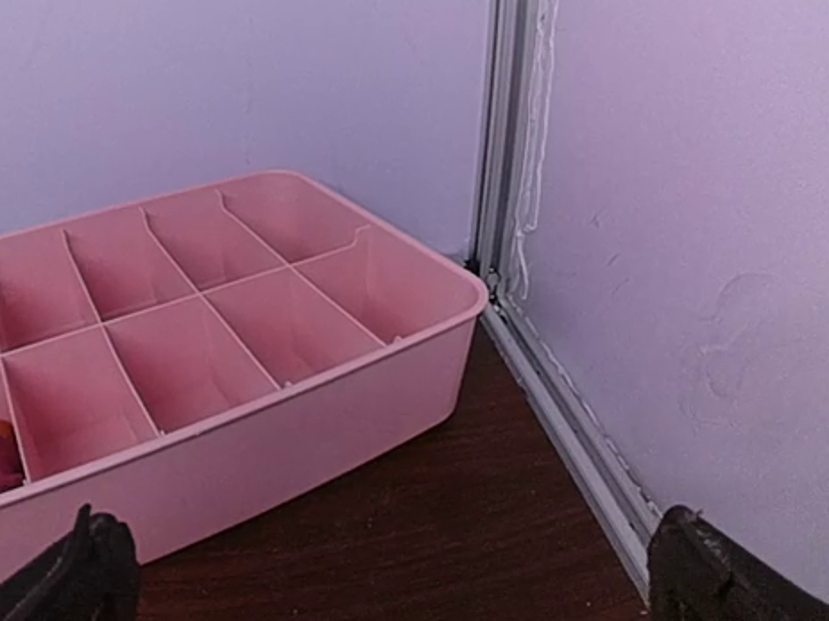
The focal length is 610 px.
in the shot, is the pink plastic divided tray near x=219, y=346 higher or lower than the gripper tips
higher

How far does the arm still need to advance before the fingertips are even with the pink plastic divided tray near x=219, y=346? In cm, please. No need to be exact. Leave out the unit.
20

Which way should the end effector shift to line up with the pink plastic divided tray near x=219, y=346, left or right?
left

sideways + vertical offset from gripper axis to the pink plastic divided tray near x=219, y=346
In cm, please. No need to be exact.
9 left, then 10 down

